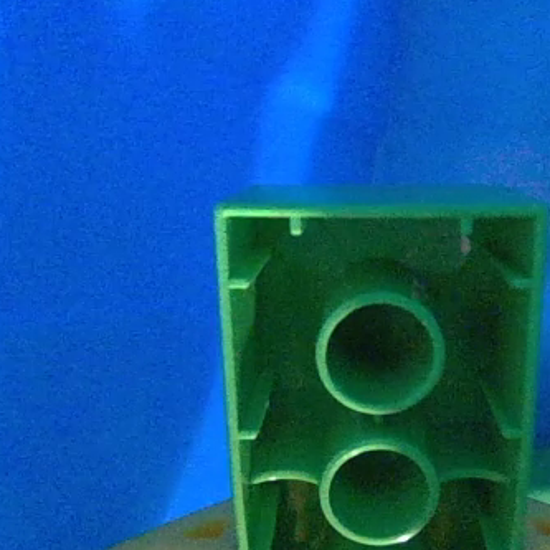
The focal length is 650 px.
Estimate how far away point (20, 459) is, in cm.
7.3
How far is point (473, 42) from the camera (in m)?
0.150
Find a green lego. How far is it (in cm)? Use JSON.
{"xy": [352, 446], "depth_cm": 6.9}
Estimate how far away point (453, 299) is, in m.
0.078
